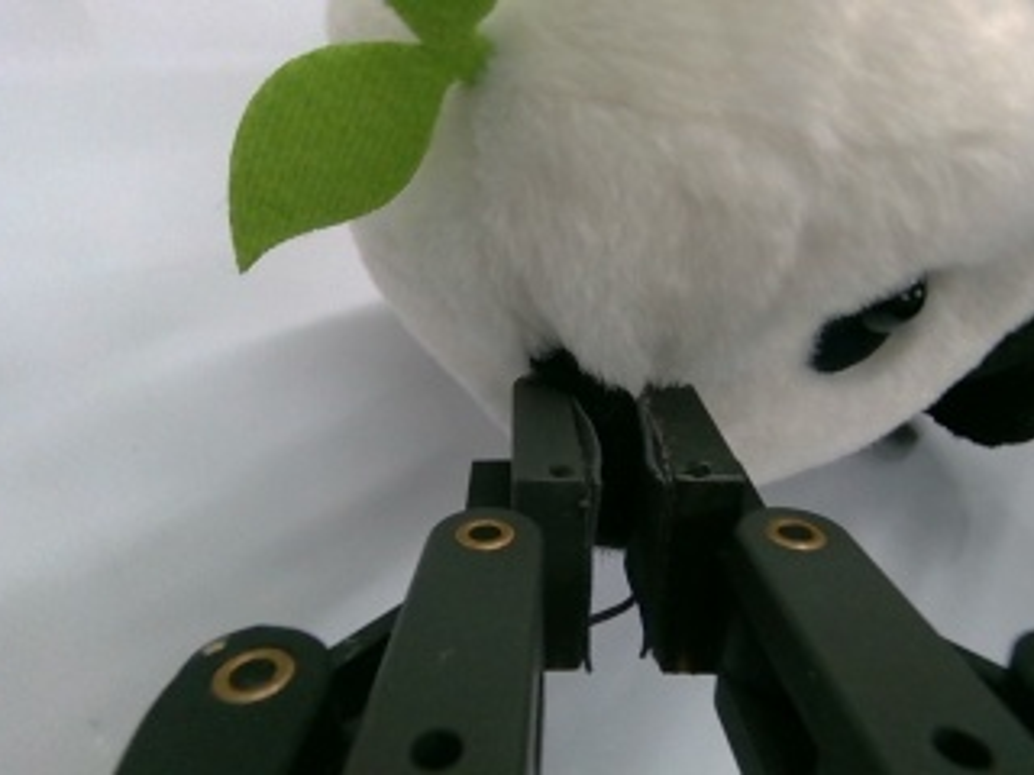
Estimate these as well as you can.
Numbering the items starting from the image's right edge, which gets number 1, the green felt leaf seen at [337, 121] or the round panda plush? the round panda plush
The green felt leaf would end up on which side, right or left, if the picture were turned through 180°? right
